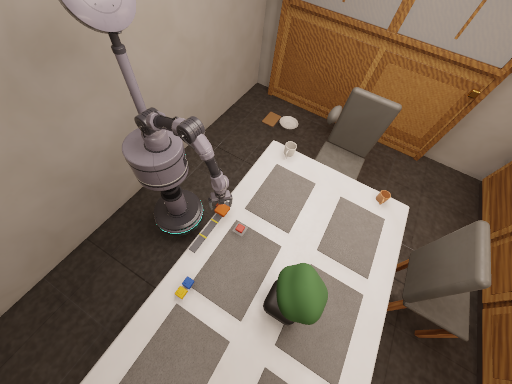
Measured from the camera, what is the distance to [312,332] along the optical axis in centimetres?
119.8

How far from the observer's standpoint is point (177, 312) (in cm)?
118.4

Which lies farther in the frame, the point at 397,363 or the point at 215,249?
the point at 397,363

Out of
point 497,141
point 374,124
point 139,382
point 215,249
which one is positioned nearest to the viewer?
point 139,382

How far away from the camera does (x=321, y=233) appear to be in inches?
59.76

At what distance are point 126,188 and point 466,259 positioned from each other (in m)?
2.618

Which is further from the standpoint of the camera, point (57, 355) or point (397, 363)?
point (397, 363)

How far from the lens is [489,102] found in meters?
2.377

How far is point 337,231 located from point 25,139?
1.960m

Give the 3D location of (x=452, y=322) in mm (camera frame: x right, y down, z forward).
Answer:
(1348, 895, 1567)

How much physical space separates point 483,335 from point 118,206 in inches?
133.67

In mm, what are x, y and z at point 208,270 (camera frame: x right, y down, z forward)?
(-272, 450, 1309)

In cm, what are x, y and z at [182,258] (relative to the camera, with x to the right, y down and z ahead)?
(-43.1, 39.0, 134.0)

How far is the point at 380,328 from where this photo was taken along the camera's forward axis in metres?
1.248

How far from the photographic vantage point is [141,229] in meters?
2.166

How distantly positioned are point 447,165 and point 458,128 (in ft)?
1.853

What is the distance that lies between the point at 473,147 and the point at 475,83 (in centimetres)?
89.1

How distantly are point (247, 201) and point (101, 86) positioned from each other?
125.1 cm

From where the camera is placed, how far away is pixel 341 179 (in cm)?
178.5

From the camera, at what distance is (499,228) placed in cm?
224.6

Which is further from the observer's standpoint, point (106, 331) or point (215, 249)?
point (106, 331)

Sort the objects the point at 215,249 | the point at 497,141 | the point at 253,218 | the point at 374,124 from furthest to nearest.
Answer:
the point at 497,141, the point at 374,124, the point at 253,218, the point at 215,249

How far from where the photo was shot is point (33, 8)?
42.65 inches
